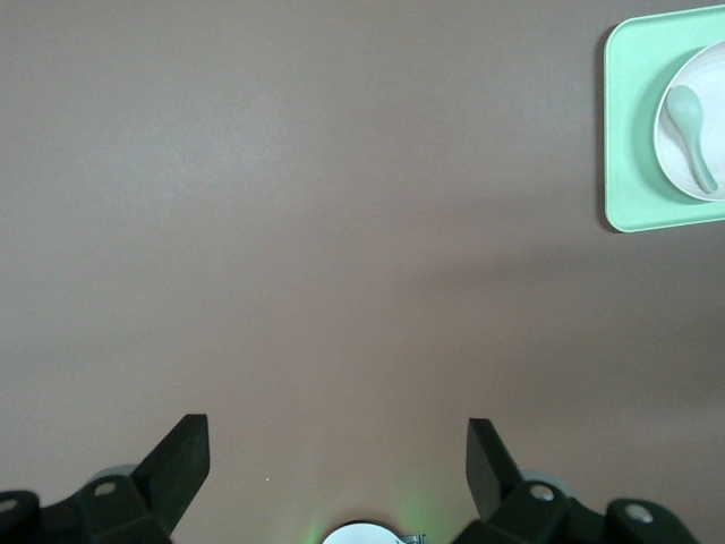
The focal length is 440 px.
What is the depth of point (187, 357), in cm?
63.6
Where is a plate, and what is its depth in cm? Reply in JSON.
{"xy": [676, 164], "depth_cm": 57.0}
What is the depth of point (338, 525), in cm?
70.4
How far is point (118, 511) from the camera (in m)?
0.099
